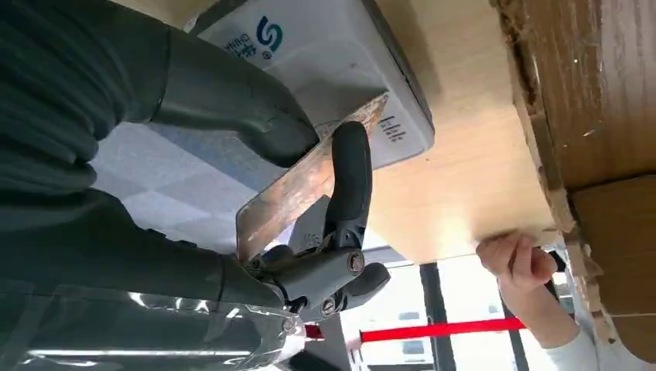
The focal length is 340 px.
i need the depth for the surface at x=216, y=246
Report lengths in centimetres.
Estimated at 277.3 centimetres.
